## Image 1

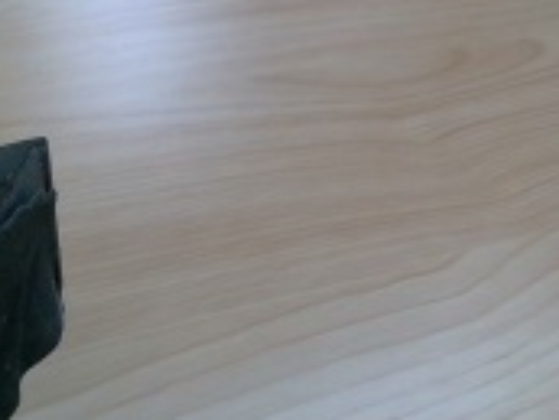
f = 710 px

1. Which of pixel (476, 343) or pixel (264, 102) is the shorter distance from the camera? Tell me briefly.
It's pixel (476, 343).
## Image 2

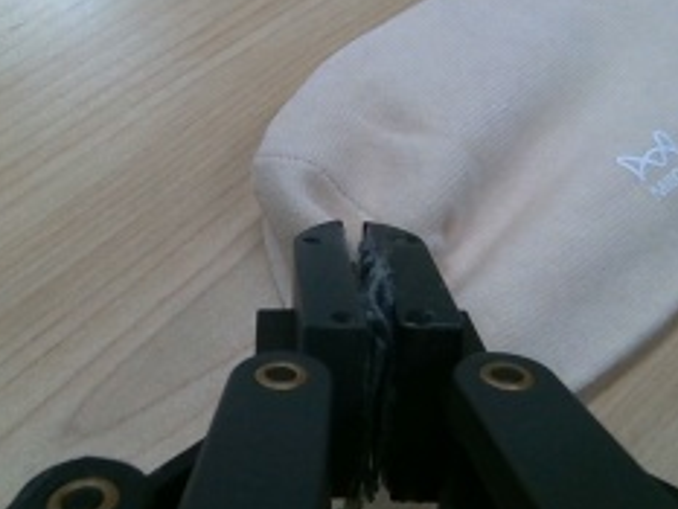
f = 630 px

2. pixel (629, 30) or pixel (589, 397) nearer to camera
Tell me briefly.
Pixel (589, 397) is nearer the lens.
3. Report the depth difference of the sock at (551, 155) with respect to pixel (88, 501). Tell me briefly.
70 mm farther.
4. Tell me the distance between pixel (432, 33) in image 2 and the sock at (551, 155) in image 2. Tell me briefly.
40 mm
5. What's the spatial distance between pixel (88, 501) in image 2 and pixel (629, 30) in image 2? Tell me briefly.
150 mm
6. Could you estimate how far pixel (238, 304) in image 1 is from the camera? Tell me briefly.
Roughly 197 mm from the viewpoint.
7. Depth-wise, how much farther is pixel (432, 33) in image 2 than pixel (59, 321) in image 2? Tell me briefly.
33 mm farther.
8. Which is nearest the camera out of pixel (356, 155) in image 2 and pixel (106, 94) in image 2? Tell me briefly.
Pixel (356, 155) in image 2 sits closer.
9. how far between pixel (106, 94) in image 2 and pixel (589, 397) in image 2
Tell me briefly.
Straight line: 114 mm.
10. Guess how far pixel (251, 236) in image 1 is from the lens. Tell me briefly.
Its depth is about 214 mm.
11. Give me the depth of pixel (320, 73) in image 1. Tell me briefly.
About 274 mm.
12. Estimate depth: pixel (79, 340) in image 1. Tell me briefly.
Pixel (79, 340) in image 1 sits about 180 mm away.
